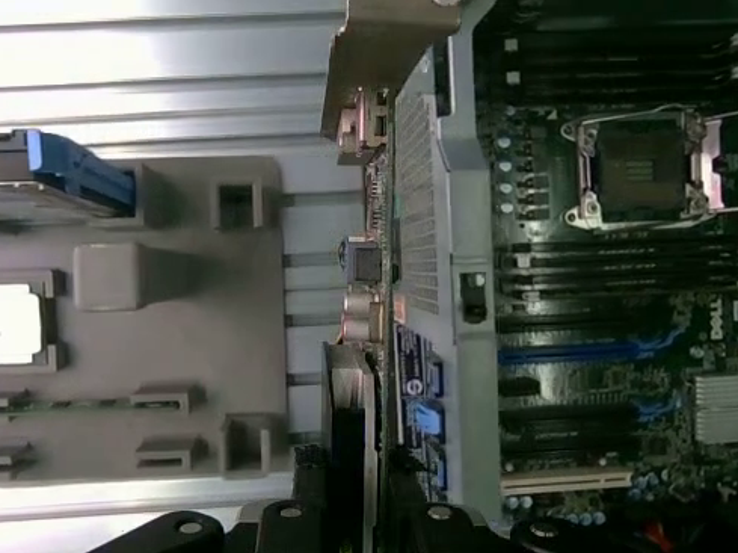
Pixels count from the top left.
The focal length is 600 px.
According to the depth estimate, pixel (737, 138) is 0.408 m from the camera.
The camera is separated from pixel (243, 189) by 0.362 m.
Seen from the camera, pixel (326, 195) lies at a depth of 0.399 m.
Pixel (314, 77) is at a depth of 0.397 m.
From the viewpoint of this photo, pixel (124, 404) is 0.365 m away.
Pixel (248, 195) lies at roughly 0.376 m from the camera.
